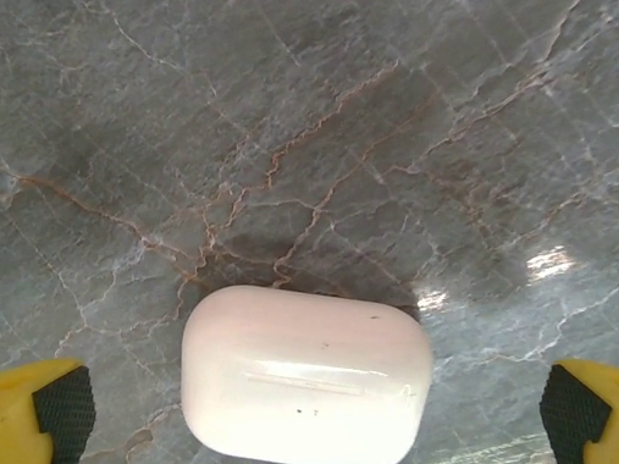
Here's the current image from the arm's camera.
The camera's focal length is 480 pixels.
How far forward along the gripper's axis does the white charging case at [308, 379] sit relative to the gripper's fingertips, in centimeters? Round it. 1 cm
